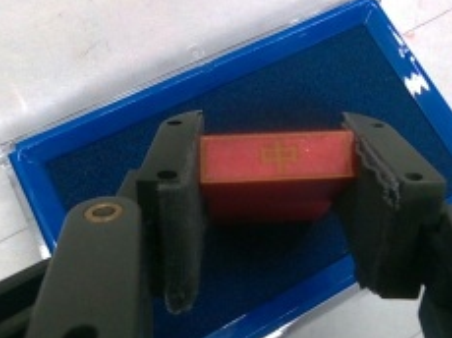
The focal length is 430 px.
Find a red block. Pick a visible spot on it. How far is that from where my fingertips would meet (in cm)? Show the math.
Where the fingertips would meet: pixel (260, 170), depth ~ 10.8 cm
Red block: pixel (276, 175), depth ~ 8.1 cm
Forward = object depth - fingertip depth = 8.1 - 10.8 = -2.7 cm
Right of the fingertips ~ 0.2 cm
Down from the fingertips ~ 0.2 cm
Straight-line distance = sqrt(forward**2 + right**2 + down**2) = sqrt((-2.7)**2 + 0.2**2 + 0.2**2) = 2.7 cm
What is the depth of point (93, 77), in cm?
15.1
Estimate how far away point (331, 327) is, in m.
0.14
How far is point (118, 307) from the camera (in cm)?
5.6
